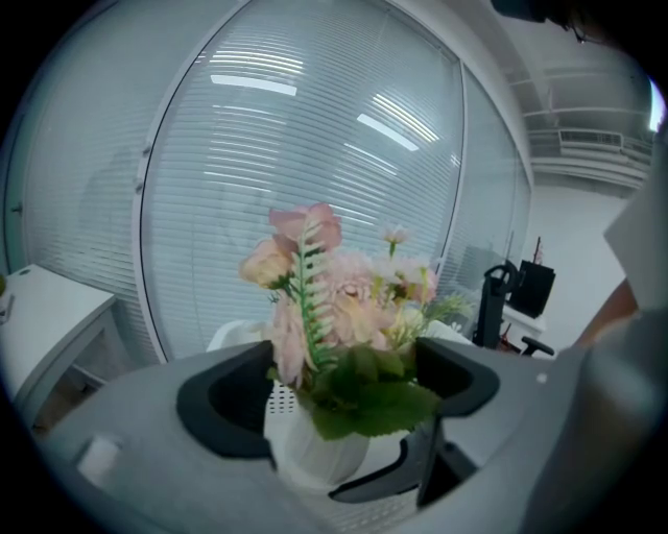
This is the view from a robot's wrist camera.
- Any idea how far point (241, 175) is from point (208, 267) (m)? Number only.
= 0.254
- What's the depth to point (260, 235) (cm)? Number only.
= 38.7
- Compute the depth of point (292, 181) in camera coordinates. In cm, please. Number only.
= 38.0
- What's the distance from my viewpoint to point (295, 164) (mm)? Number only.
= 368
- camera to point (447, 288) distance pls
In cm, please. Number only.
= 78.6
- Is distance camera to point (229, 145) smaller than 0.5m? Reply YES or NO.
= YES
